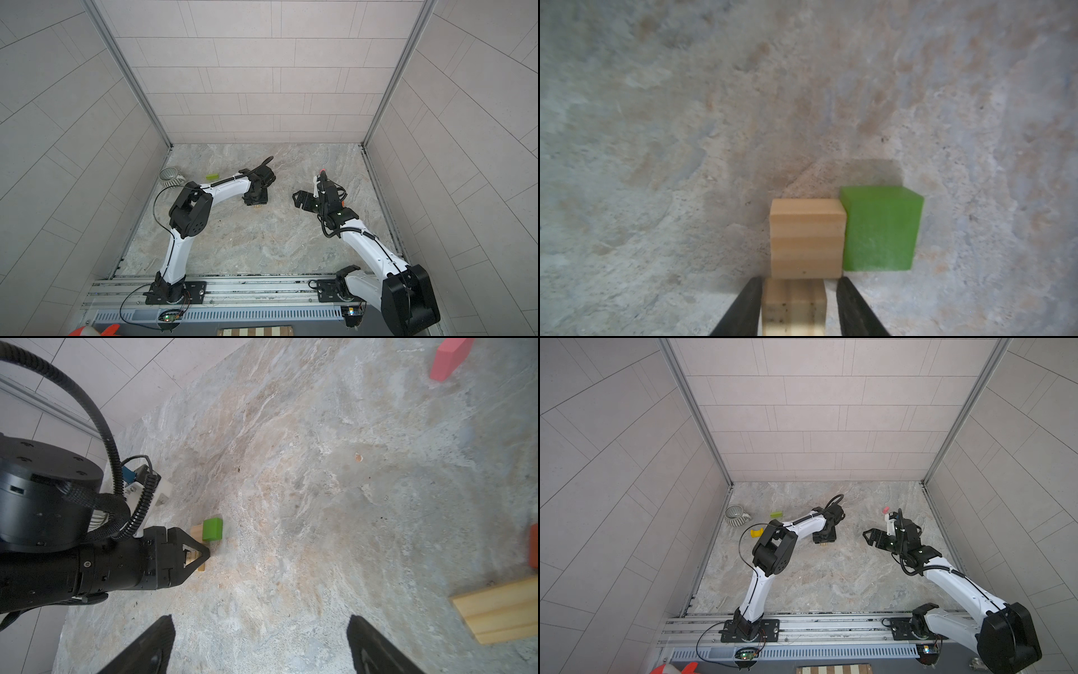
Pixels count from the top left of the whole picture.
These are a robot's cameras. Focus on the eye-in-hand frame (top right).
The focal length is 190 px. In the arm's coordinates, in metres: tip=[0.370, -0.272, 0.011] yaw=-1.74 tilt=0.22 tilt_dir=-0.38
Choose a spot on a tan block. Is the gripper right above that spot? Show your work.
Tan block: at (793, 308)
Spot straight below the gripper: (798, 288)
Error right in the picture ≈ -0.003 m
Error up in the picture ≈ 0.001 m
Picture right, in the arm's axes = (cos(yaw), sin(yaw)) = (cos(-1.74), sin(-1.74)) = (-0.168, -0.986)
Picture up, in the arm's axes = (-sin(yaw), cos(yaw)) = (0.986, -0.168)
Move = error right * picture right + error up * picture up = -0.003 * (-0.168, -0.986) + 0.001 * (0.986, -0.168) = (0.001, 0.003) m
New position = tip + move = (0.370, -0.272) + (0.001, 0.003) = (0.371, -0.269) m
Length of the move = sqrt(0.001^2 + 0.003^2) = 0.003 m
Lined up (within 0.02 m)? 0.003 < 0.02, so yes
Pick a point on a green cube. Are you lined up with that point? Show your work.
Green cube: at (880, 230)
Spot straight below the gripper: (798, 288)
Error right in the picture ≈ 0.031 m
Error up in the picture ≈ 0.036 m
Picture right, in the arm's axes = (cos(yaw), sin(yaw)) = (cos(-1.74), sin(-1.74)) = (-0.168, -0.986)
Picture up, in the arm's axes = (-sin(yaw), cos(yaw)) = (0.986, -0.168)
Move = error right * picture right + error up * picture up = 0.031 * (-0.168, -0.986) + 0.036 * (0.986, -0.168) = (0.030, -0.037) m
New position = tip + move = (0.370, -0.272) + (0.030, -0.037) = (0.400, -0.309) m
Length of the move = sqrt(0.030^2 + (-0.037)^2) = 0.048 m
Lined up (within 0.02 m)? 0.048 >= 0.02, so no
